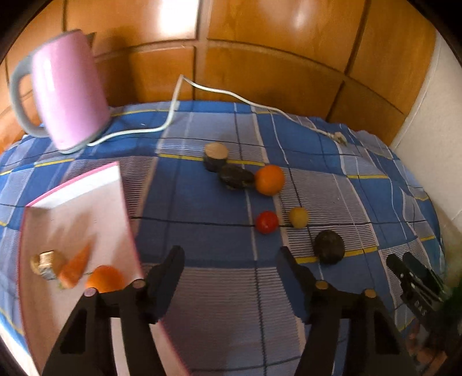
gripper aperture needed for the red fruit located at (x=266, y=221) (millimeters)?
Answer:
27
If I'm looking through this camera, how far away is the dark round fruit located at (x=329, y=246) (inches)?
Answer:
6.9
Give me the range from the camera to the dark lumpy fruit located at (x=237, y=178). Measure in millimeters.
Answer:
207
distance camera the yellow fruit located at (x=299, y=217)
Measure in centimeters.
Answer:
19.9
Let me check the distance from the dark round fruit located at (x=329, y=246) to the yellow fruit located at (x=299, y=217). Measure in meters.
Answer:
0.051
